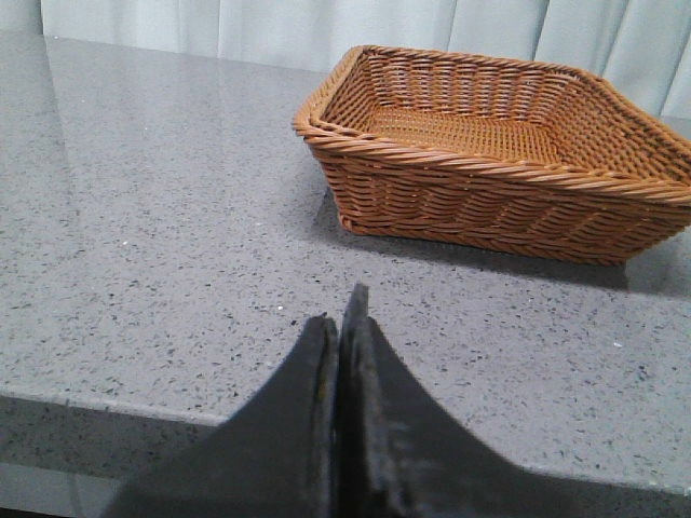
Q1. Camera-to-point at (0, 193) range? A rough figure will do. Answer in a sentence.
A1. Measured from the camera, the point at (0, 193) is 32 cm away.

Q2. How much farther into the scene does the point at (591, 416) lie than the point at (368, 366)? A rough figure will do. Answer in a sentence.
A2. In this image, the point at (591, 416) is behind the point at (368, 366) by roughly 12 cm.

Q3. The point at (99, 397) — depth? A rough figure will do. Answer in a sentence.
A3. Measured from the camera, the point at (99, 397) is 19 cm away.

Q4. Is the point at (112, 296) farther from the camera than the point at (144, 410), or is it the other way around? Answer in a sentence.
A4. Between the point at (112, 296) and the point at (144, 410), the object deeper in the scene is the point at (112, 296).

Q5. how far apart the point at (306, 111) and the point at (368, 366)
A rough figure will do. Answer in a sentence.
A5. The Euclidean distance from the point at (306, 111) to the point at (368, 366) measures 23 cm.

